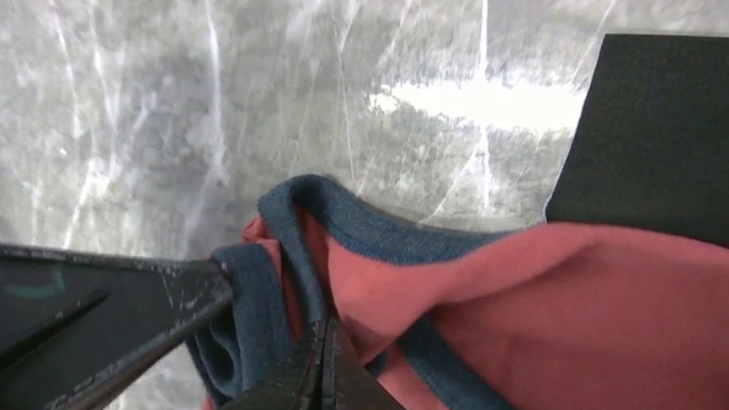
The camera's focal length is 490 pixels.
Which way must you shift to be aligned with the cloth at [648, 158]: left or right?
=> right
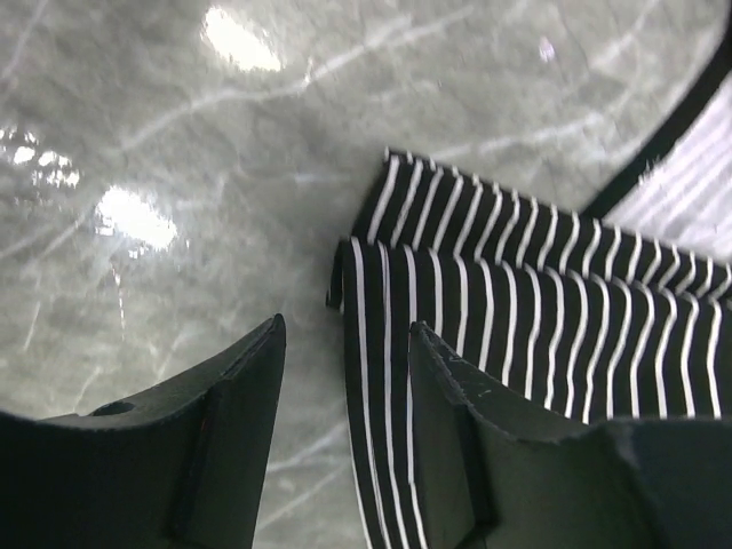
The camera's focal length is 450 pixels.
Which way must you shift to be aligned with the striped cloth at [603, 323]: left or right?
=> right
